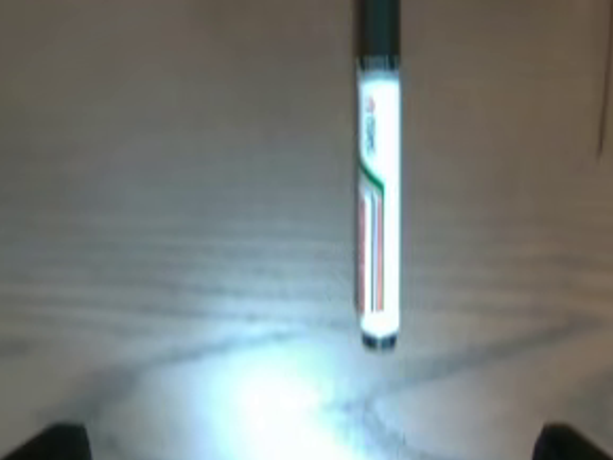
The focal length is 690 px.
Is pixel 327,444 further away from the camera than pixel 261,113?
Yes.
what's the real distance pixel 272,403 to pixel 611,157
Measure in millimeters. Digits only.
156
If you measured straight from pixel 32,416 to pixel 138,155 with a ruler, what would you get in millimeters? Digits only.
111
